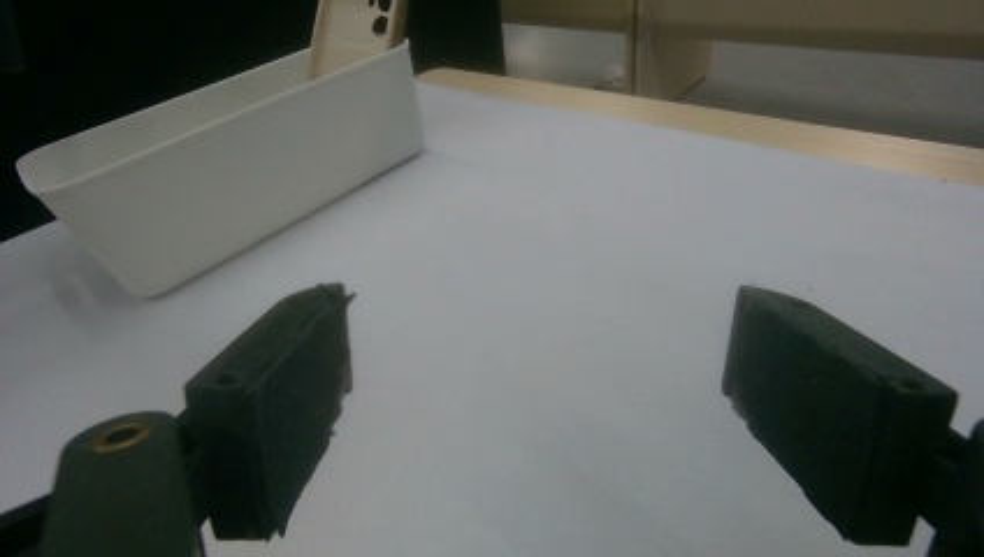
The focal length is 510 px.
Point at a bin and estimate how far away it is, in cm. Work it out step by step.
Pixel: (235, 175)
Opposite edges: (74, 234), (409, 59)
Apparent size = sqrt((409 - 74)^2 + (234 - 59)^2) = 378 px
Physical size ≈ 26.1 cm
Depth = focal length * physical size / apparent size = 510 * 26.1 / 378 = 35.2 cm
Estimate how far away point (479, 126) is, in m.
0.484
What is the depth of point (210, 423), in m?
0.064
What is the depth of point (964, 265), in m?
0.261
